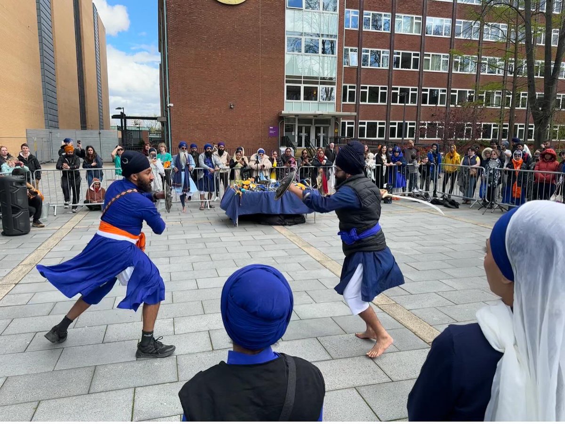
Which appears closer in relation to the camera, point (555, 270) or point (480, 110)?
point (555, 270)

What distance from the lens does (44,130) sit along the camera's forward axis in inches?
1417

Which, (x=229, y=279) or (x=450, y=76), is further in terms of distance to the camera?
(x=450, y=76)

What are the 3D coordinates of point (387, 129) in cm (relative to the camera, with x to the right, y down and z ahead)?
(982, -771, 3772)

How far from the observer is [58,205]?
11117 mm

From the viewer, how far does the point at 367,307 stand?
143 inches

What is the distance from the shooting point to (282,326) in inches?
57.4

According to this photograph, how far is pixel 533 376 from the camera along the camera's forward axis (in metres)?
1.12

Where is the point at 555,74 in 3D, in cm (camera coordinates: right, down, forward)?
(1017, -513, 1505)

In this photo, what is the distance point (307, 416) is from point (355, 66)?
37954 millimetres

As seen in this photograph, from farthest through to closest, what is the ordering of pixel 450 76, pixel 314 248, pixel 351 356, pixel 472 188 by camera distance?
pixel 450 76 > pixel 472 188 > pixel 314 248 > pixel 351 356

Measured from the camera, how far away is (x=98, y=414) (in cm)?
285

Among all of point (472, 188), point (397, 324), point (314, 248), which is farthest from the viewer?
point (472, 188)

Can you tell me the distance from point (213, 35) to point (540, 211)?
33757 millimetres

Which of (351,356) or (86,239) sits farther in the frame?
(86,239)

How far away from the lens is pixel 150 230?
9.14 meters

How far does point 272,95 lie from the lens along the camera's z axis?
33.2 m

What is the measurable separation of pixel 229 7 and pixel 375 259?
107 ft

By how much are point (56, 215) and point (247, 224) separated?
5.43 meters

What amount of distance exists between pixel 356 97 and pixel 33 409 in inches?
1445

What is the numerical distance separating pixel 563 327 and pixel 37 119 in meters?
44.3

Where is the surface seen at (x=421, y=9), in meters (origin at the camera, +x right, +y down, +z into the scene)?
(12.73, -18.55, 36.97)

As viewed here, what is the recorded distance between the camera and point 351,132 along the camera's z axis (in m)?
37.0
